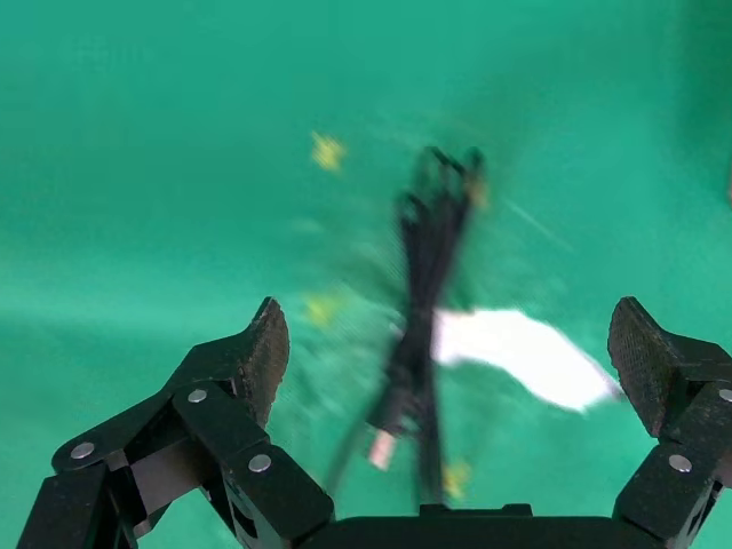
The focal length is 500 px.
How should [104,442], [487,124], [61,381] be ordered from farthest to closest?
[487,124] > [61,381] > [104,442]

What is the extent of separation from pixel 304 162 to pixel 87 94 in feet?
0.29

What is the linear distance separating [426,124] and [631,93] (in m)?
0.11

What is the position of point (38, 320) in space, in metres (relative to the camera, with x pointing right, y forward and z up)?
(-0.122, 0.198, -0.017)

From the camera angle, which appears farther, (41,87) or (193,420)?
(41,87)

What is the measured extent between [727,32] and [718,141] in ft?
0.20

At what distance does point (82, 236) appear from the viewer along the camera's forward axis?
20.3 cm

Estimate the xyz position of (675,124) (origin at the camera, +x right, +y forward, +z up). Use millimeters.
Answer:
(156, 237, 76)

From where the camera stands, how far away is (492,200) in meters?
0.22

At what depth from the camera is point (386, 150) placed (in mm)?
218

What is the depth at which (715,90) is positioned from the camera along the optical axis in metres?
0.24

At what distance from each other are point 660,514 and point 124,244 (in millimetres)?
198

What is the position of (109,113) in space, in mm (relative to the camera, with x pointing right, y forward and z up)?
(-102, 209, 64)

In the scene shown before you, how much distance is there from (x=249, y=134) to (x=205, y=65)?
34 millimetres

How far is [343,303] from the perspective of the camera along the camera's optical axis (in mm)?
208

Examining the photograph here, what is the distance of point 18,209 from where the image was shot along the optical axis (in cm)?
20.2

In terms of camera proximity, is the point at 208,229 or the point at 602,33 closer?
the point at 208,229

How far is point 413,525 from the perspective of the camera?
0.221 ft

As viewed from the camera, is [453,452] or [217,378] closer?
[217,378]

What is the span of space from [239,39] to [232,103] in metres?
0.03

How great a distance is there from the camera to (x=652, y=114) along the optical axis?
9.28 inches

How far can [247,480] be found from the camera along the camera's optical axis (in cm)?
7.9

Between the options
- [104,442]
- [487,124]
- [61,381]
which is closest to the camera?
[104,442]
